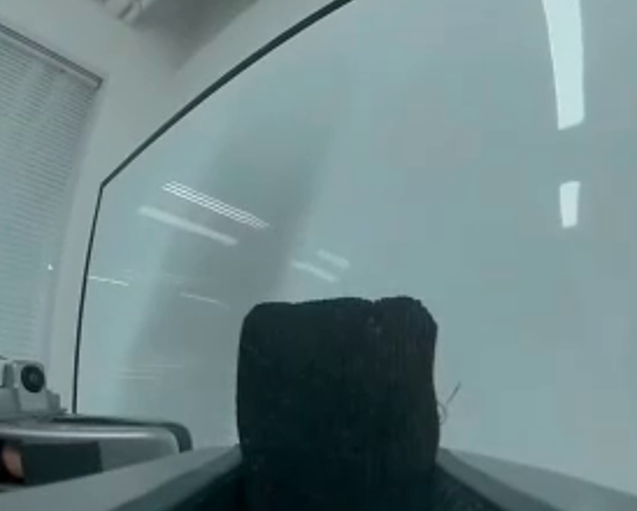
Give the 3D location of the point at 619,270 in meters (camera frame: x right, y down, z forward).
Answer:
(0.199, 0.007, 0.188)

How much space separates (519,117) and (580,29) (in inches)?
4.40

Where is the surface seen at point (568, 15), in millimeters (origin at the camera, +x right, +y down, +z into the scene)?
(226, -227, 247)

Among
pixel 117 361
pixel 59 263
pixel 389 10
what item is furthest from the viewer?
pixel 59 263

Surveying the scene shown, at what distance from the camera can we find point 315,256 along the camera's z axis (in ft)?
1.132

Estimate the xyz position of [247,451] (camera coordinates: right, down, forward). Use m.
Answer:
(-0.019, 0.050, 0.081)

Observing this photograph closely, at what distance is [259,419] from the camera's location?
3.25 inches

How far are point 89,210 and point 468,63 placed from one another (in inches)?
50.44

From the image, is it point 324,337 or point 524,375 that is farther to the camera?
point 524,375

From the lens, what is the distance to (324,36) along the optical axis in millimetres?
441

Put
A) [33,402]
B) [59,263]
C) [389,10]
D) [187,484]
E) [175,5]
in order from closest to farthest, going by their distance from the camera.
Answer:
1. [187,484]
2. [33,402]
3. [389,10]
4. [59,263]
5. [175,5]

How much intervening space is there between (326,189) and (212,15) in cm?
171.8

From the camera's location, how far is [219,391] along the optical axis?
14.93 inches

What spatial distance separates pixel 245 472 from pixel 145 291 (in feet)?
1.765

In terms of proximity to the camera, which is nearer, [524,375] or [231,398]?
[524,375]

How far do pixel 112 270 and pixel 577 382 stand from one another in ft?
2.484

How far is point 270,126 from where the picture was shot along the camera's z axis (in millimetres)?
450

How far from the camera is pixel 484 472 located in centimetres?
7.0

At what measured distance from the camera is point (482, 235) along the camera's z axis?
253 mm

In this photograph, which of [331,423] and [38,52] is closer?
[331,423]

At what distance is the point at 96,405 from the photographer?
589 millimetres

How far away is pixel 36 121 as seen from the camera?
102.6 cm

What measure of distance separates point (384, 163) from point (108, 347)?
0.598m
